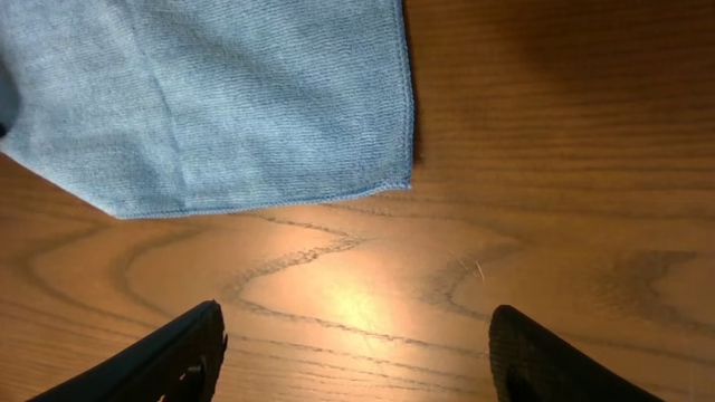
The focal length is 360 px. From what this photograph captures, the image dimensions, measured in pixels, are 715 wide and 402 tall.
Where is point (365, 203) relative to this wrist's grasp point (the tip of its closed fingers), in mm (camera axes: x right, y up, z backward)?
(7, 32, -113)

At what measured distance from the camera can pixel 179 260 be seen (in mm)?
251

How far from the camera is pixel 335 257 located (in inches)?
8.65

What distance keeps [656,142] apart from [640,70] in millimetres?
34

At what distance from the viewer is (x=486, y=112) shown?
0.595ft

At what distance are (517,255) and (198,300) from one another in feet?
0.69

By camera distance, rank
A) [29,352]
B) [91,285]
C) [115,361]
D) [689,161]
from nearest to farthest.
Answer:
[115,361], [689,161], [91,285], [29,352]

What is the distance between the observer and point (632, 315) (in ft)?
0.60

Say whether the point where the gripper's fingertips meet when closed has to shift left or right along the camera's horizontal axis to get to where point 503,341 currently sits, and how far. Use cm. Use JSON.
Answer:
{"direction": "right", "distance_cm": 3.6}

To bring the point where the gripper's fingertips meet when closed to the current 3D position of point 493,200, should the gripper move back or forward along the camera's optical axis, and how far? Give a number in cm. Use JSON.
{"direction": "forward", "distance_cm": 9.5}

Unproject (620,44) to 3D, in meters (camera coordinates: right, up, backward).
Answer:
(0.120, 0.070, -0.161)

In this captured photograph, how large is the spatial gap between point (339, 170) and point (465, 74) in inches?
3.27

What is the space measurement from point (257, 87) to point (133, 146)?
0.10 meters

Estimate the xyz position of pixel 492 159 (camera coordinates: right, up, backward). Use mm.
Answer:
(71, 21, -186)

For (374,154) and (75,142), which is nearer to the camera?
(374,154)

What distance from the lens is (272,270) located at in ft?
0.77

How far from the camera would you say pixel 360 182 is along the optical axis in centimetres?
20.5

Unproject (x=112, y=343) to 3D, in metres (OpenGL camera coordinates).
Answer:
(-0.193, -0.115, -0.287)

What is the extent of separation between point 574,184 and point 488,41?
82mm

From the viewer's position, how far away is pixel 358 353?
23.1cm

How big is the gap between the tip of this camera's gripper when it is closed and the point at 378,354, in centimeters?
14.7

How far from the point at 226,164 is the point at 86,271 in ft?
0.52

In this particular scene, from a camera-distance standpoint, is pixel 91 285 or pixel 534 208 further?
pixel 91 285

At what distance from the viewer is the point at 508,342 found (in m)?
0.08

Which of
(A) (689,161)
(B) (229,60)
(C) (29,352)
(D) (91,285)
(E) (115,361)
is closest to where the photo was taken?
(E) (115,361)

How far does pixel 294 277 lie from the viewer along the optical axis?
0.756 feet

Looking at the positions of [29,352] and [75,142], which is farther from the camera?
[29,352]
